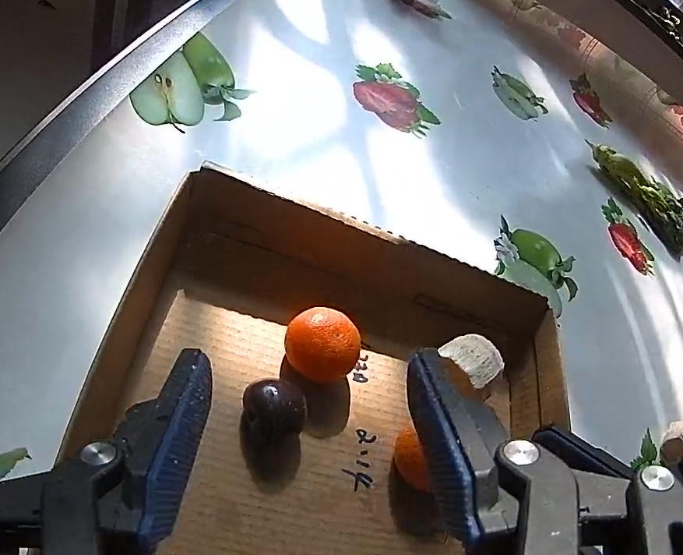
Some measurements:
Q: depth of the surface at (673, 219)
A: Roughly 434 millimetres.
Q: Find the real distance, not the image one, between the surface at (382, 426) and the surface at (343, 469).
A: Roughly 29 millimetres.
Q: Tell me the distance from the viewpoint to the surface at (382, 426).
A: Roughly 210 millimetres.
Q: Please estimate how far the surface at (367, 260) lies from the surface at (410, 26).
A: Roughly 345 millimetres.
